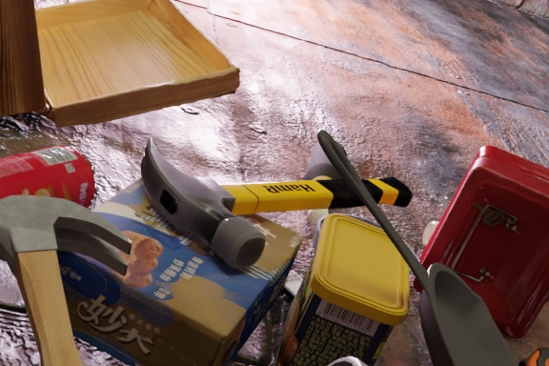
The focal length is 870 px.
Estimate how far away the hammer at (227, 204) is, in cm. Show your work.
Opposite edges: (141, 162), (408, 203)
Physical size parallel to the image plane ≈ 25.2 cm
Size in the image = √((408 − 141)² + (203 − 162)²) = 270 px
Depth = focal length × physical size / size in the image = 870 × 25.2 / 270 = 81.2 cm
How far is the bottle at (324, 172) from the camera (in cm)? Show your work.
Opposite edges: (316, 142), (316, 228)
Physical size parallel to the image plane ≈ 9.9 cm
Size in the image = 228 − 142 = 86 px
Depth = focal length × physical size / size in the image = 870 × 9.9 / 86 = 100.2 cm
